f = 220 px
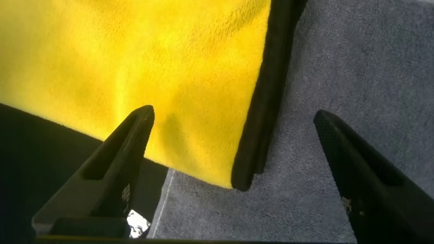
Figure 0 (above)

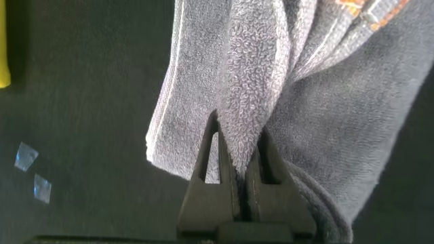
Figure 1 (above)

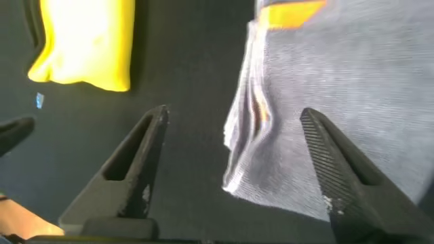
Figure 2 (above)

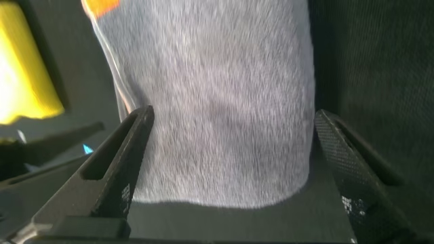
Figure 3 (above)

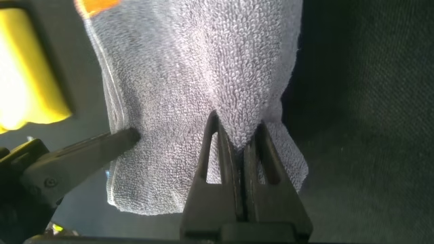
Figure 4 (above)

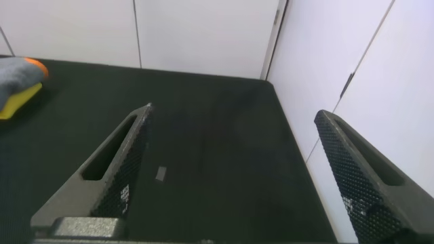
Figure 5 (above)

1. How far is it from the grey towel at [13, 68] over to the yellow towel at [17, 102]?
8.5 cm
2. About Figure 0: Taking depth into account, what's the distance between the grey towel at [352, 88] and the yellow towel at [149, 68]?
13.6 cm
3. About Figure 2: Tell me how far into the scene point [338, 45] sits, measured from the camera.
17.2 cm
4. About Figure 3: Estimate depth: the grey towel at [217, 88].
13.8 cm
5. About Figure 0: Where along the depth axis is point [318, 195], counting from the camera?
15.1 cm
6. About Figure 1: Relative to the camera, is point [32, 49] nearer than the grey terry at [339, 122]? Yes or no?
no
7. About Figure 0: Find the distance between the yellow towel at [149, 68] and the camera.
15.3 cm
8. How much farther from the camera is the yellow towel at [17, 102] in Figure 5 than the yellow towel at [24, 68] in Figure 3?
23.5 cm
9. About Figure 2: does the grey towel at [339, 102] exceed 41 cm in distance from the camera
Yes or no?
no
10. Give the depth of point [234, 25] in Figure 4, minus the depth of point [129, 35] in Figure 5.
-55.8 cm
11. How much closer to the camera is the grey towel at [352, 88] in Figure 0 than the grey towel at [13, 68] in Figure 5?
36.8 cm
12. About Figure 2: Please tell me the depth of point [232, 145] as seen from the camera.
22.3 cm
